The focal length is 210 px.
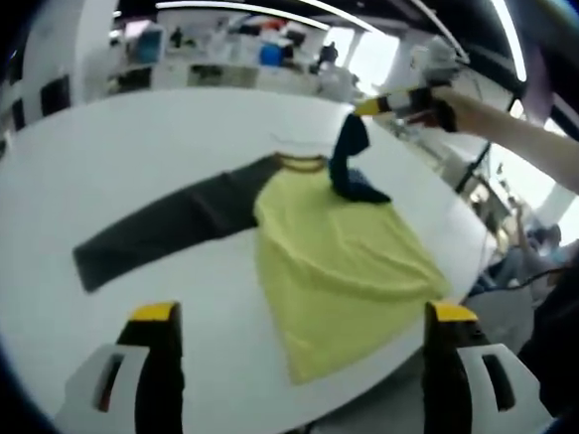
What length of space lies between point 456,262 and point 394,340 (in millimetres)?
304

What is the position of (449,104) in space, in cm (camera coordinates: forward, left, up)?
(20.0, -22.1, 15.9)

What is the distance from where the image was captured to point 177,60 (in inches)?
60.42

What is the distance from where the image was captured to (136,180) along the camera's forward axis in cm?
32.9

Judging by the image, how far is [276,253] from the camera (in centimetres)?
29.4

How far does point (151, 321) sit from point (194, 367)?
15.6 centimetres

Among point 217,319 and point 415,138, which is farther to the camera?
point 415,138

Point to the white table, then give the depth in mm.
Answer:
(124,153), 372 mm

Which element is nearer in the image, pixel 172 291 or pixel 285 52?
pixel 172 291

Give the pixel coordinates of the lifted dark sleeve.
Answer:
(348, 168)

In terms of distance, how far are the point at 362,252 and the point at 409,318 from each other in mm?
142

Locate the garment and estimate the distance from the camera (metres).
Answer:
(343, 252), 0.334 metres

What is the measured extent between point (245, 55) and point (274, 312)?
8.288 feet

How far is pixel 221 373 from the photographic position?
0.570ft

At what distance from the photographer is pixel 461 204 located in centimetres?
65.2

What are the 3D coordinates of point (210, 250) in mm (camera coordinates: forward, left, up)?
(282, 113, -47)

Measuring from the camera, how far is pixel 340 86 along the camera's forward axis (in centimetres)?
207.6

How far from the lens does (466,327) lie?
2.43 inches

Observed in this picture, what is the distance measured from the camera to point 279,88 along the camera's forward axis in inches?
84.35

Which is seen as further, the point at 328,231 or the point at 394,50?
the point at 394,50
